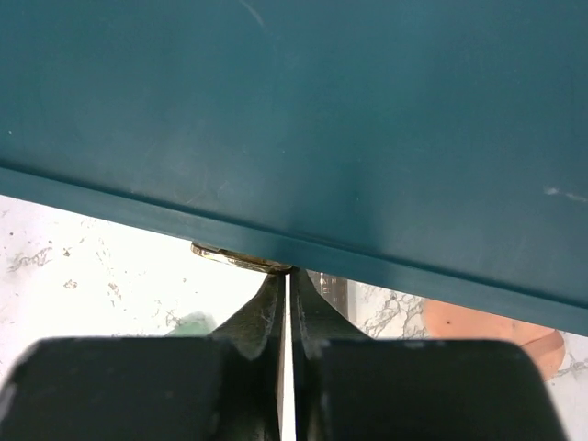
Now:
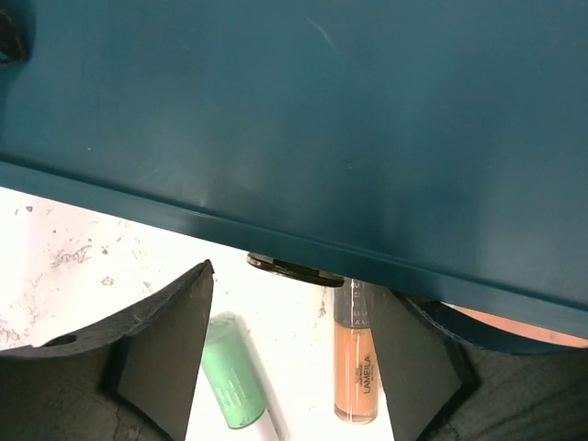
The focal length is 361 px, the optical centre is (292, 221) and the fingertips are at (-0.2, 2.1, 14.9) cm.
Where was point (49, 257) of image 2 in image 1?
[6, 261]
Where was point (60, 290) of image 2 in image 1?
[19, 296]
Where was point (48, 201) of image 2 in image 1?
[3, 202]
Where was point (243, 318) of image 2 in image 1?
[213, 317]
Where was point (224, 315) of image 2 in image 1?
[193, 316]
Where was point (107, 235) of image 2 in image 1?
[69, 237]
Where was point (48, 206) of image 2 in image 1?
[4, 207]
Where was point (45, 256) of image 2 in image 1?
[2, 260]
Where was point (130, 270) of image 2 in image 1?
[95, 272]
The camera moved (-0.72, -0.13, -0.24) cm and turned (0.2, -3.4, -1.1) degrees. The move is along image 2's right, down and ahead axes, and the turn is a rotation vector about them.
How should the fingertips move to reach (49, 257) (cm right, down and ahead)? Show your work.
In image 1: (6, 261)
Lens distortion: small, but the point shifts too little to triangulate reliably
Depth ≈ 29.0 cm
Right of the camera ≈ -19.8 cm
Down from the camera ≈ 3.0 cm
Offset = (right, down, depth) - fingertips = (-19.8, 3.0, 29.0) - (-0.2, 2.1, 14.9) = (-19.6, 0.9, 14.1) cm
Between the fingers? no
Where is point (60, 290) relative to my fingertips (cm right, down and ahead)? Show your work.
In image 1: (19, 296)
Lens distortion: small, but the point shifts too little to triangulate reliably
Depth ≈ 29.3 cm
Right of the camera ≈ -19.1 cm
Down from the camera ≈ 5.7 cm
Offset = (right, down, depth) - fingertips = (-19.1, 5.7, 29.3) - (-0.2, 2.1, 14.9) = (-18.9, 3.6, 14.4) cm
Between the fingers? no
